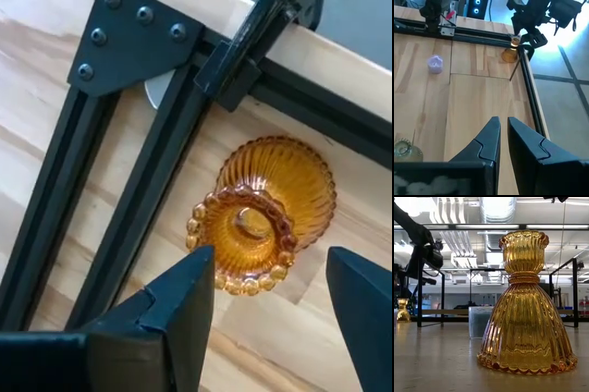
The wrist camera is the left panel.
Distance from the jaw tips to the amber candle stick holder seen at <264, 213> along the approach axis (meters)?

Looks like 0.016 m.

